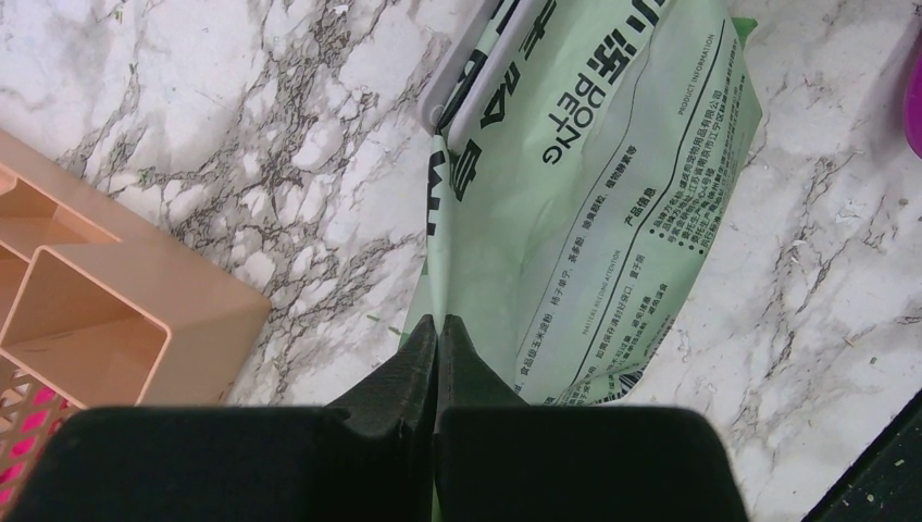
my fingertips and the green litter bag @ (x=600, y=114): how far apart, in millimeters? Roughly 94 millimeters.
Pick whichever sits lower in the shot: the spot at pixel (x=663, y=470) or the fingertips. The spot at pixel (x=663, y=470).
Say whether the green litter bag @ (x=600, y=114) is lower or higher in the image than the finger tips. Higher.
